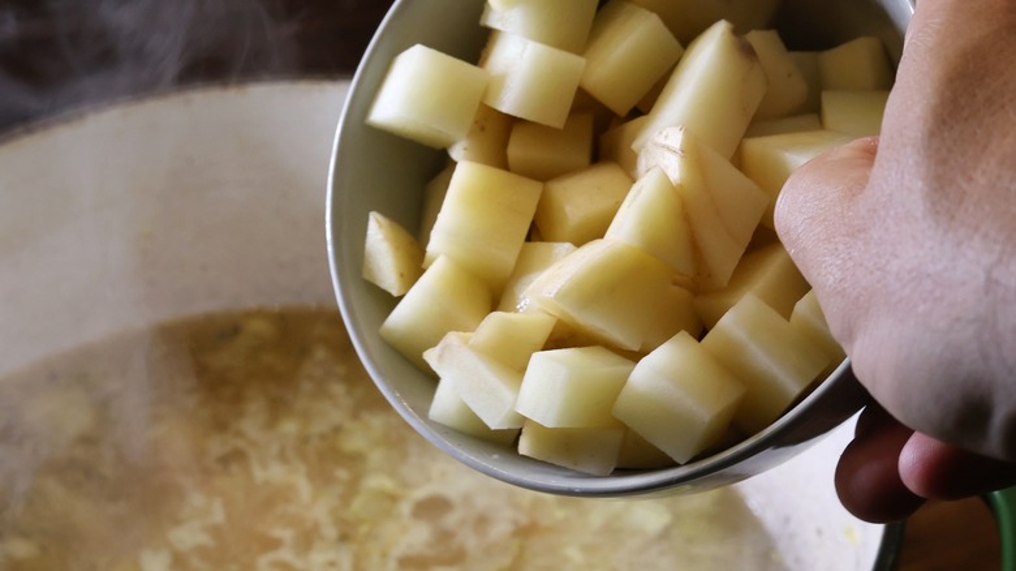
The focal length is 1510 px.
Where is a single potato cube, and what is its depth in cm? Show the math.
Position in the image: (709, 201)
Opposite edges: (672, 128), (736, 265)
Span in pixels = √((736 − 672)² + (265 − 128)²) = 151 px
Physical span ≈ 3.2 cm
Distance from the camera = focal length × physical span / span in pixels = 1510 × 3.2 / 151 = 32.0 cm
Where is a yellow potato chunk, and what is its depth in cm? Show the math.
Position in the image: (763, 360)
Opposite edges: (740, 300), (783, 412)
Span in pixels = √((783 − 740)² + (412 − 300)²) = 120 px
Physical span ≈ 2.4 cm
Distance from the camera = focal length × physical span / span in pixels = 1510 × 2.4 / 120 = 30.2 cm
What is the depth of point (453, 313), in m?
0.34
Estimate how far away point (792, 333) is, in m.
0.31
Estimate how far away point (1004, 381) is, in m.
0.23
